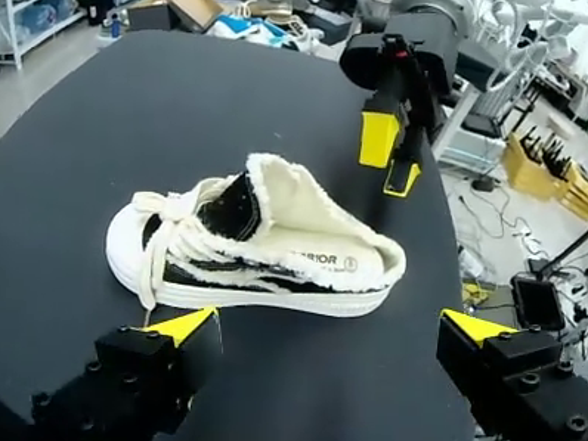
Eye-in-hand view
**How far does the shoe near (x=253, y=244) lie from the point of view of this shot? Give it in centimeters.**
19.4 centimeters

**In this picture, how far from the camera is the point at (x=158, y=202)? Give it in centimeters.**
22.0 centimeters

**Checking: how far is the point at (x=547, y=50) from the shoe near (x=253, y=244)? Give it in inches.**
70.0 inches

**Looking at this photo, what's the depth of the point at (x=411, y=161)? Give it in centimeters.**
28.6 centimeters

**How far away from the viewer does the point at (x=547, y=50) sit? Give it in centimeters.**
102.3 centimeters

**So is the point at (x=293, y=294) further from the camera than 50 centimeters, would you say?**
no

